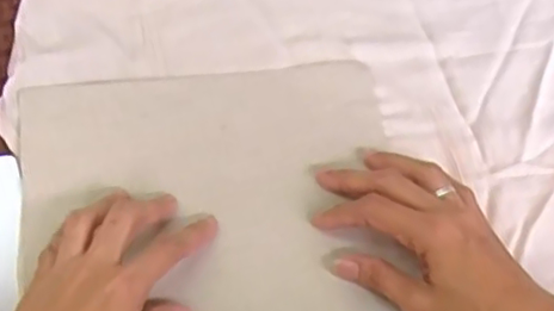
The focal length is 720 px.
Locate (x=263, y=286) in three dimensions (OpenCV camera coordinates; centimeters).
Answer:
(-0.9, 8.5, 46.6)

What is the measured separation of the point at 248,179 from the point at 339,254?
0.268ft

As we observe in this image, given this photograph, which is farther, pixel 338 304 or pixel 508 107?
pixel 508 107

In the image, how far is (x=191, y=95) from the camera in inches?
20.70

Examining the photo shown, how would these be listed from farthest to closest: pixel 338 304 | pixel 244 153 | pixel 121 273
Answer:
pixel 244 153, pixel 338 304, pixel 121 273

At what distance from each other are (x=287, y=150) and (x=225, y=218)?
0.219 feet

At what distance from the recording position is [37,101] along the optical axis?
1.673ft

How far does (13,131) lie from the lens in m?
0.499

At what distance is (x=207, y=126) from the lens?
517 mm

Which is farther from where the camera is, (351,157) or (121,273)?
(351,157)

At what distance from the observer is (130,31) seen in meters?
0.550

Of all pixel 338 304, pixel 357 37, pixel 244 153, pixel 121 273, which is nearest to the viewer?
pixel 121 273

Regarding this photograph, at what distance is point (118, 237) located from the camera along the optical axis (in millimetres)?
422

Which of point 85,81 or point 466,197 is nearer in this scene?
point 466,197

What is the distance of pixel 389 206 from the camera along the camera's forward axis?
44.6 cm

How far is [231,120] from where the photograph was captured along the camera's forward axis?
52.0 cm

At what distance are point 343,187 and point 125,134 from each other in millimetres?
157

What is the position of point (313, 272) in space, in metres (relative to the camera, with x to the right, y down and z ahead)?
(0.024, 0.076, 0.471)

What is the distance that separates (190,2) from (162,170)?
146 millimetres

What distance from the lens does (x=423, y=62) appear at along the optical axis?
55.4 cm

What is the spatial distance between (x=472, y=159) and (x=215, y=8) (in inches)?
8.88

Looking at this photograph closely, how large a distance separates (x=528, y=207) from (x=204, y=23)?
0.897 feet

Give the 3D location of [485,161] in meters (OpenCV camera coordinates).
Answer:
(0.146, 0.004, 0.511)
